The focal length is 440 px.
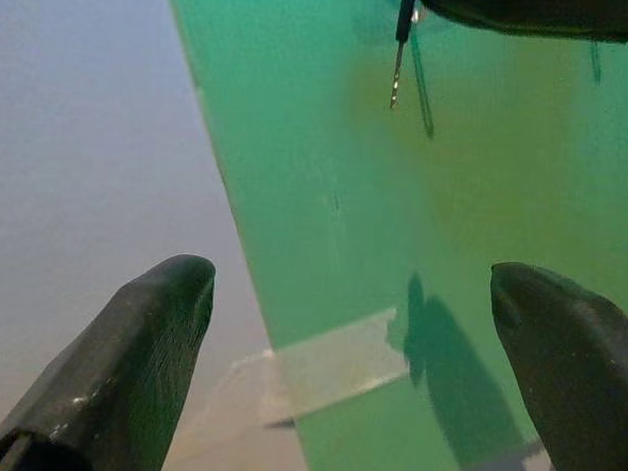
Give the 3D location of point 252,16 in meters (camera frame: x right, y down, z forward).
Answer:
(-0.025, -0.091, 0.181)

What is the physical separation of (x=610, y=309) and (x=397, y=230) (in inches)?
6.12

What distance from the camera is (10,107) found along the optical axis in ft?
0.569

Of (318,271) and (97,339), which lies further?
(318,271)

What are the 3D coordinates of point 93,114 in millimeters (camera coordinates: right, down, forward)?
(-92, -50, 181)

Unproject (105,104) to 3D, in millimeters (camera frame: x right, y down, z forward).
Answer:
(-87, -54, 181)

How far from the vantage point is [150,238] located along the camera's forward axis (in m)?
0.201

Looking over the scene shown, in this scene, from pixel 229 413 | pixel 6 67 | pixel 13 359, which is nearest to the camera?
pixel 6 67

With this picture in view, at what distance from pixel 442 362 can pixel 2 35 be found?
0.262 metres

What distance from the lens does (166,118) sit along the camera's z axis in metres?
0.187

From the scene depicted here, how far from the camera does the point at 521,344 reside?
0.280 feet

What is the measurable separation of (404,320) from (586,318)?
17.7cm

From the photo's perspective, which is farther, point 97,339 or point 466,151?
point 466,151

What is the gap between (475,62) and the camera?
20.7 cm

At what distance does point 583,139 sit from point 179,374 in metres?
0.243

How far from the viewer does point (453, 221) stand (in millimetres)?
230

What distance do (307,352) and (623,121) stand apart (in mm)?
215

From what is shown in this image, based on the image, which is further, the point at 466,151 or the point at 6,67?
the point at 466,151

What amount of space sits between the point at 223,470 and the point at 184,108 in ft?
0.652

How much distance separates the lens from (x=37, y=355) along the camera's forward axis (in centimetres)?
20.5

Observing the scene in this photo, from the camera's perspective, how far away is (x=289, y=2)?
0.182 metres

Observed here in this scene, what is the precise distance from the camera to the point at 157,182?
0.638 ft

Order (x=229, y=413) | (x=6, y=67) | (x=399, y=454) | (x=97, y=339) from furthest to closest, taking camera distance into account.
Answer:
(x=399, y=454)
(x=229, y=413)
(x=6, y=67)
(x=97, y=339)
